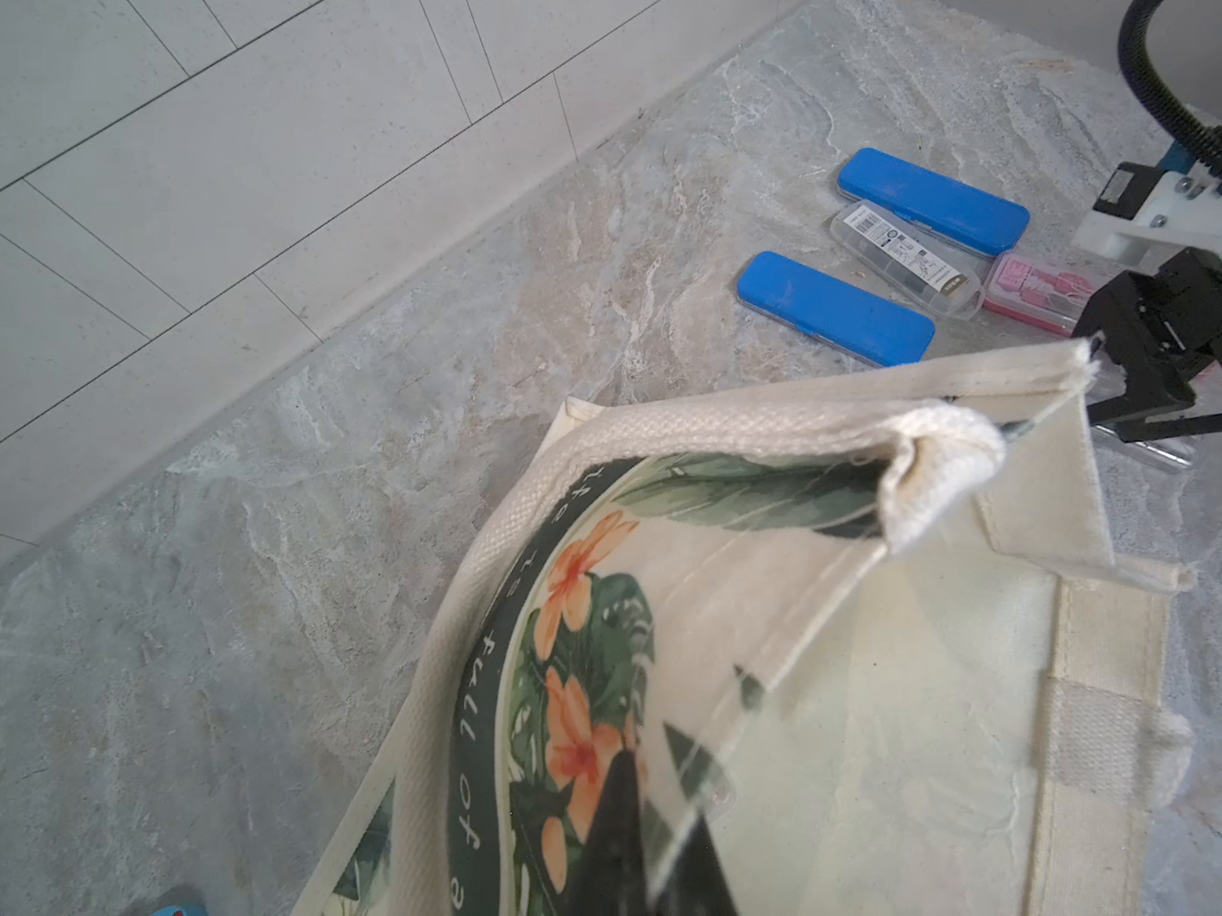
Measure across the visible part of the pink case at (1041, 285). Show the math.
True size: about 5.0 cm
Edge pixels: (1028, 324), (1049, 264)
Apparent size = sqrt((1049 - 1028)^2 + (324 - 264)^2) = 64 px
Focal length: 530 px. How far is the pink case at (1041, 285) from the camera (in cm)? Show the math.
Distance from the camera = focal length * true size / apparent size = 530 * 5.0 / 64 = 41.4 cm
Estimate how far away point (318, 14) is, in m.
0.38
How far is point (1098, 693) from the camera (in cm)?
27.5
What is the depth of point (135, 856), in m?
0.34
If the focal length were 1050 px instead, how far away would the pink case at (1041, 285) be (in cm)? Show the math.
Distance from the camera = focal length * true size / apparent size = 1050 * 5.0 / 64 = 82.0 cm
